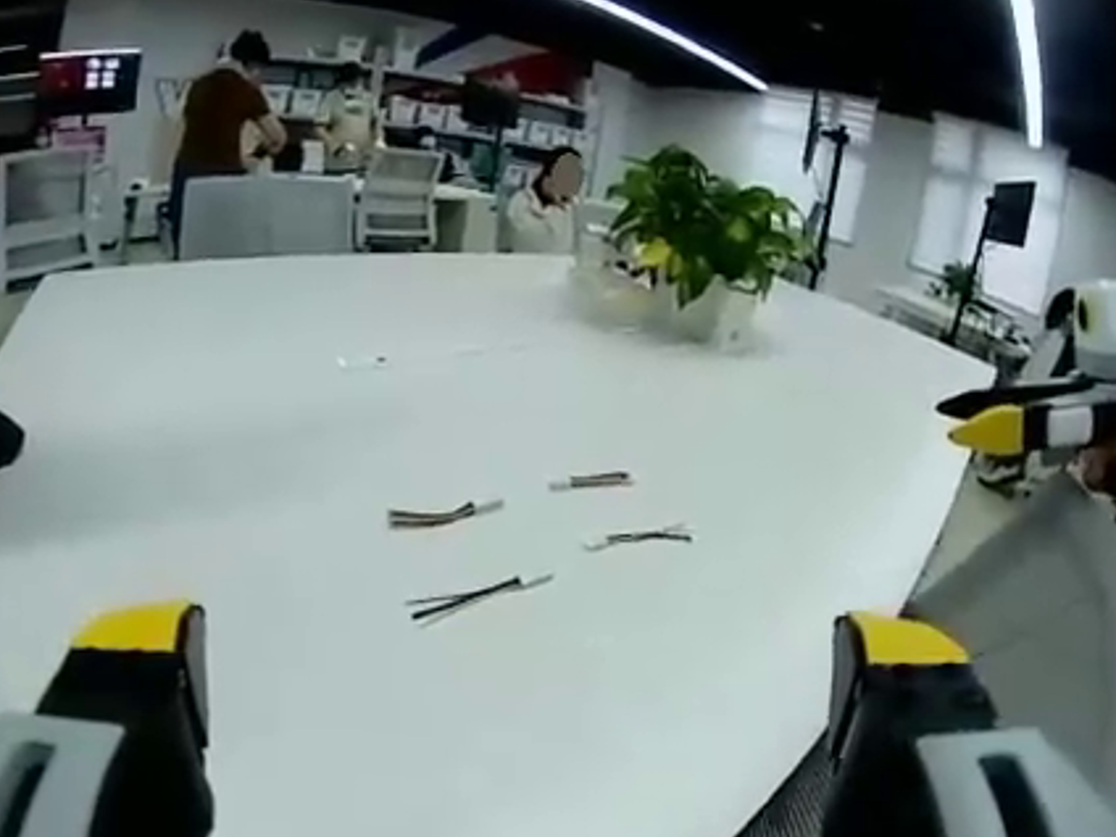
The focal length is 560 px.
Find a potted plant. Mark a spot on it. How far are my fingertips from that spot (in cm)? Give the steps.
Where the fingertips would meet: at (520, 573), depth: about 12.4 cm
Potted plant: at (714, 238), depth: about 88.1 cm
Forward = object depth - fingertip depth = 88.1 - 12.4 = 75.7 cm
Right of the fingertips: about 30.9 cm
Down from the fingertips: about -25.3 cm
Straight-line distance = sqrt(forward^2 + right^2 + down^2) = sqrt(75.7^2 + 30.9^2 + (-25.3)^2) = 85.6 cm
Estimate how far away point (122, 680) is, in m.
0.064
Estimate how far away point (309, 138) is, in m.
4.878
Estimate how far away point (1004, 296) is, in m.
2.746
